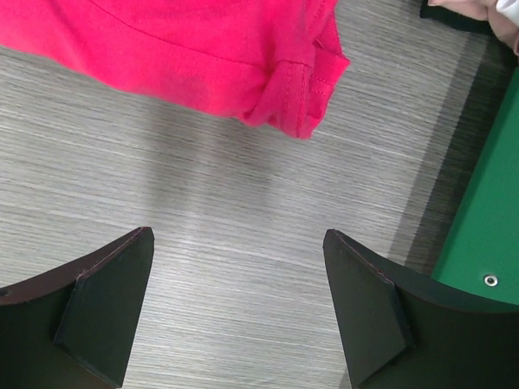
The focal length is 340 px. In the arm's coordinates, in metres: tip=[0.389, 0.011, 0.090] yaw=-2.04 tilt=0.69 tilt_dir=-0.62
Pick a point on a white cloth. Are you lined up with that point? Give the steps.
White cloth: at (502, 4)
Spot straight below the gripper: (224, 203)
Error right in the picture ≈ 0.132 m
Error up in the picture ≈ 0.109 m
Picture right, in the arm's axes = (cos(yaw), sin(yaw)) = (cos(-2.04), sin(-2.04)) = (-0.452, -0.892)
Picture up, in the arm's axes = (-sin(yaw), cos(yaw)) = (0.892, -0.452)
Move = error right × picture right + error up × picture up = 0.132 × (-0.452, -0.892) + 0.109 × (0.892, -0.452) = (0.038, -0.167) m
Target = tip + move = (0.389, 0.011) + (0.038, -0.167) = (0.427, -0.156) m
Distance to move = √(0.038² + (-0.167)²) = 0.171 m
Lined up (within 0.02 m)? 0.171 ≥ 0.02, so no
